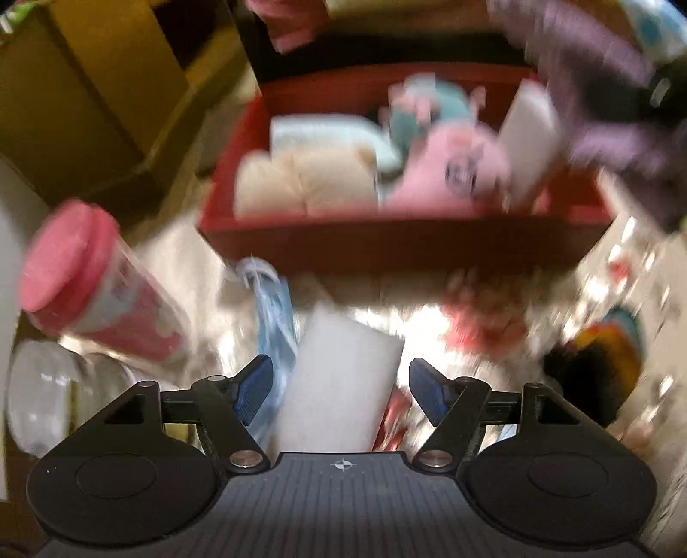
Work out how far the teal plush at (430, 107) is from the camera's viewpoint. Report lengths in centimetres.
19.0
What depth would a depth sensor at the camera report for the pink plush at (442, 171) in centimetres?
18.5
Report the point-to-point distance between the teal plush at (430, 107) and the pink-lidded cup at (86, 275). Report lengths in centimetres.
23.1
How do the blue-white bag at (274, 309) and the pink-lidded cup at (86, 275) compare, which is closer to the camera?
pink-lidded cup
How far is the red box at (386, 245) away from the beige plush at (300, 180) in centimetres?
7.1
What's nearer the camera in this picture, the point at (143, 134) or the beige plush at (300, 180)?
beige plush at (300, 180)
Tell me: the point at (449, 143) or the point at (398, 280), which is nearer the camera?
point at (449, 143)
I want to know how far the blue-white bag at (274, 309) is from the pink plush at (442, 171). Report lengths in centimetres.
13.3
